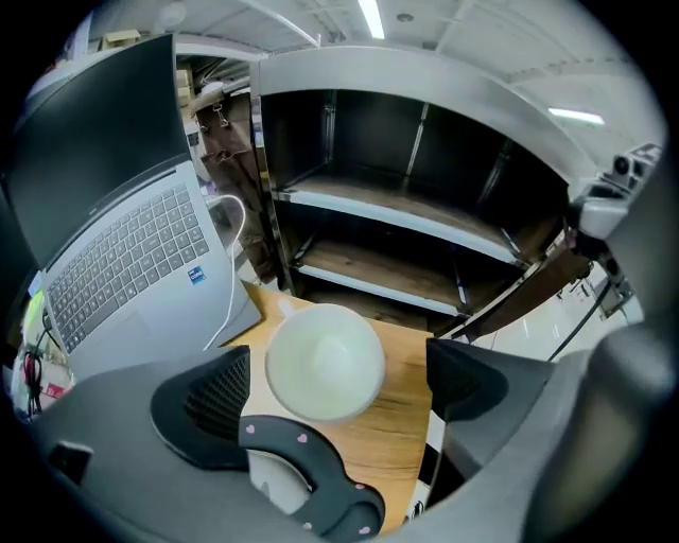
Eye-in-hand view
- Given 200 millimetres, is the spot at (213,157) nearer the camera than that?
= no
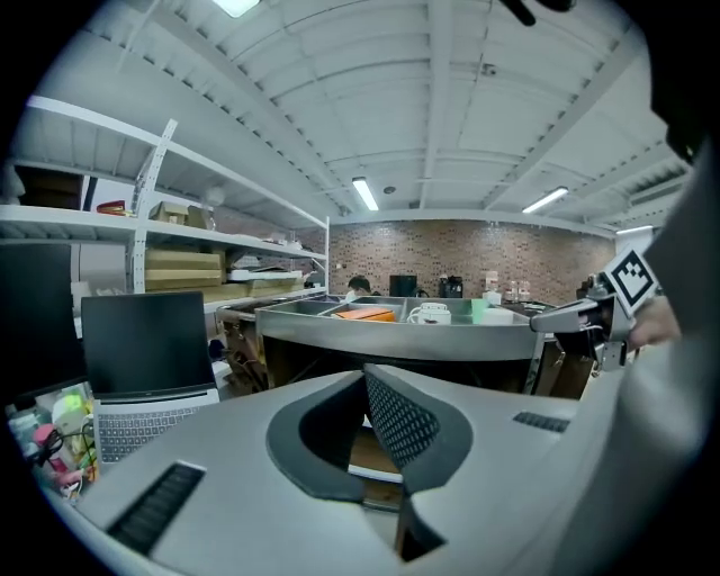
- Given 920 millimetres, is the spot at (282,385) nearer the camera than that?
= yes
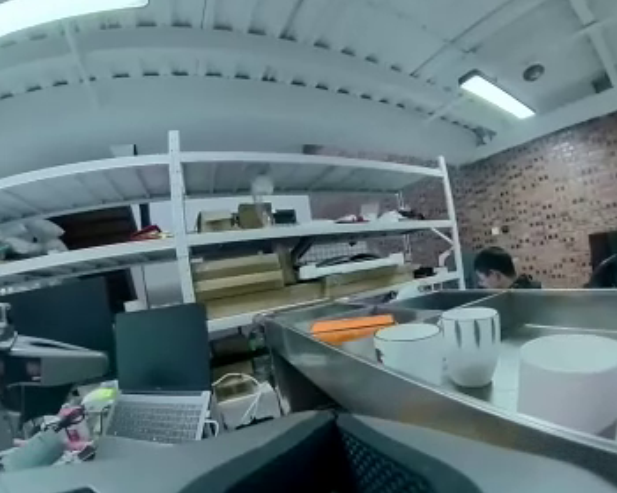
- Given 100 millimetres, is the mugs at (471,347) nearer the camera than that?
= no
